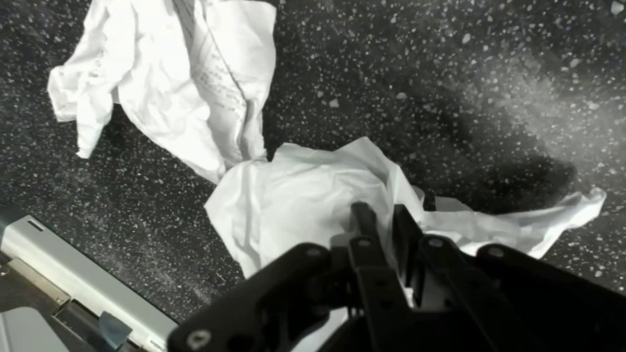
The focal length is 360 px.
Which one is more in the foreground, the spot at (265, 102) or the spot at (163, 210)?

spot at (265, 102)

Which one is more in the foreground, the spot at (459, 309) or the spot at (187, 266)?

spot at (459, 309)

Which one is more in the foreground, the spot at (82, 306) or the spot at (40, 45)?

spot at (40, 45)

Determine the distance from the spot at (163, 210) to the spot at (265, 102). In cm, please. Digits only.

12.8

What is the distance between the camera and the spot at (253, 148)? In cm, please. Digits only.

21.8

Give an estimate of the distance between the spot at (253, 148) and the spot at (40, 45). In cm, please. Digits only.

16.7

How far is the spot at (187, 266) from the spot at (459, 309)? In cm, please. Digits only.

25.4

